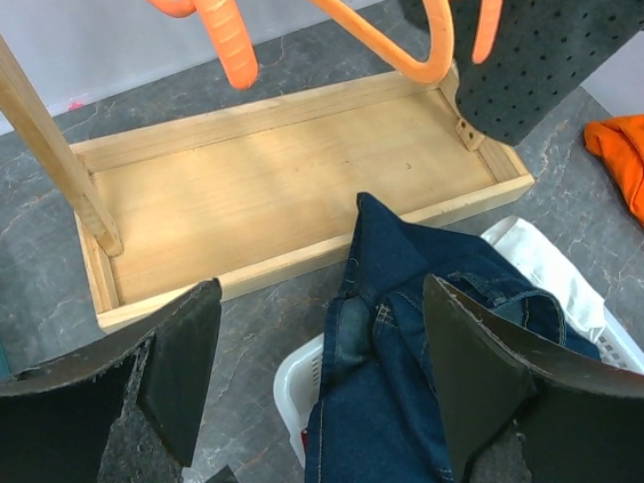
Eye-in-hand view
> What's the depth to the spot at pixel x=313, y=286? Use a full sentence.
The estimated depth of the spot at pixel x=313, y=286 from the camera is 56.0 cm.
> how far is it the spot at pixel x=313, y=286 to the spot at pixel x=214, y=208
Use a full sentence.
The estimated distance from the spot at pixel x=214, y=208 to the spot at pixel x=313, y=286 is 16.4 cm.
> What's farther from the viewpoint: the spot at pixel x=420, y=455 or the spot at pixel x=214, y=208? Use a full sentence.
Between the spot at pixel x=420, y=455 and the spot at pixel x=214, y=208, the object deeper in the scene is the spot at pixel x=214, y=208.
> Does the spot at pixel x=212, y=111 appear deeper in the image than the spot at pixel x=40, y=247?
Yes.
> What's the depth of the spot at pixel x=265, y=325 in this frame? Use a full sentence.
From the lens, the spot at pixel x=265, y=325 is about 53.3 cm away.
